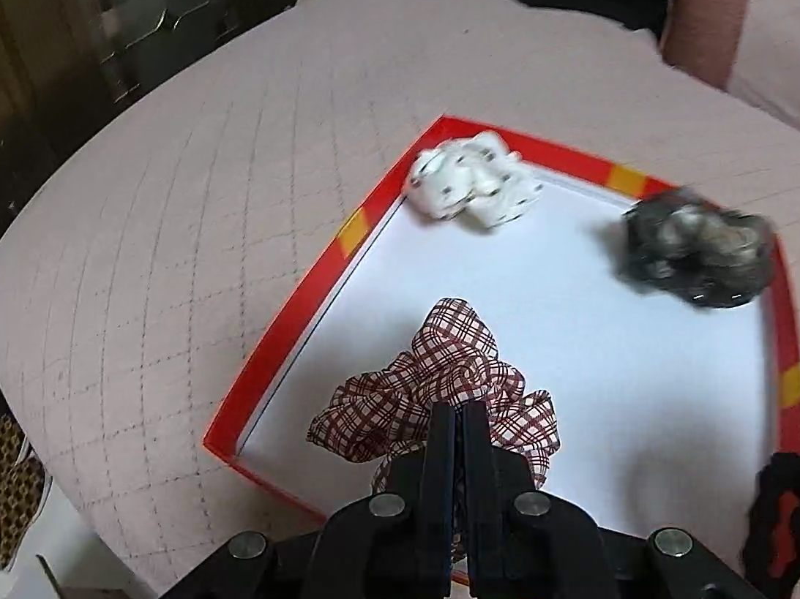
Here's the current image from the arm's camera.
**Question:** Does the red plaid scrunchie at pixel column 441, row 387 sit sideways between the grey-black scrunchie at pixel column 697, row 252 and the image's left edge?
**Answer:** yes

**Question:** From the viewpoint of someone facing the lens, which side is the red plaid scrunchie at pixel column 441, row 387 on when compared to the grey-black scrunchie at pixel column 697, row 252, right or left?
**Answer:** right

